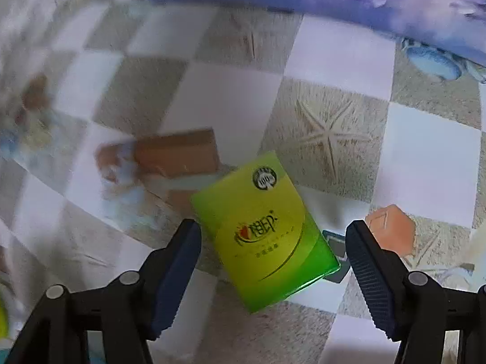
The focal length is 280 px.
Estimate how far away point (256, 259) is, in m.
0.110
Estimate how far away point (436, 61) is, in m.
0.155
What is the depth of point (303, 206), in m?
0.117
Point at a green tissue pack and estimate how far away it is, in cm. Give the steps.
Location: (271, 248)
Edges: (220, 257), (306, 208)
Size in pixels = √((306 − 220)² + (257 − 208)²) = 99 px
Actual size ≈ 4.3 cm
Depth = focal length × actual size ÷ size in pixels = 280 × 4.3 ÷ 99 = 12.2 cm
